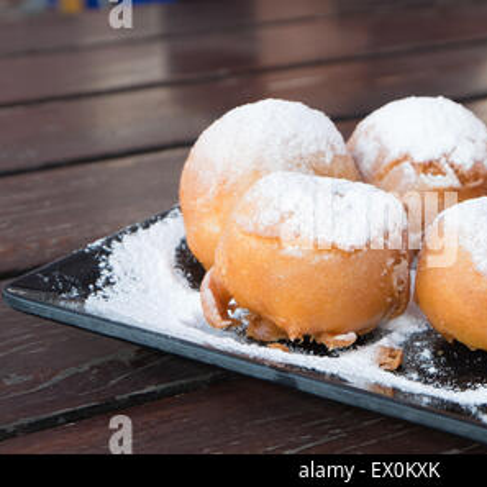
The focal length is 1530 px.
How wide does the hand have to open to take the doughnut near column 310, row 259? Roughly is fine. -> 6 centimetres.
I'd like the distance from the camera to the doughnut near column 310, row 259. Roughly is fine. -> 47 centimetres.
